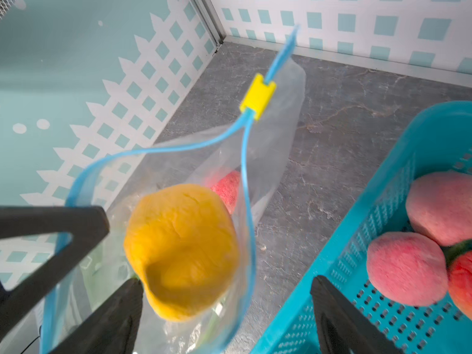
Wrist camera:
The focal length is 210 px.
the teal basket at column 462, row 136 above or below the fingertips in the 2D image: Above.
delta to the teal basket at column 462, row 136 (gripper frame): 227 mm to the right, then 33 mm up, then 134 mm forward.
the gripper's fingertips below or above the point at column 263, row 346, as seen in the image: Above.
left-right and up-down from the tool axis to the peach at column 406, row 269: 171 mm to the right, then 72 mm down.
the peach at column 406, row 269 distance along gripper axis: 78 mm.
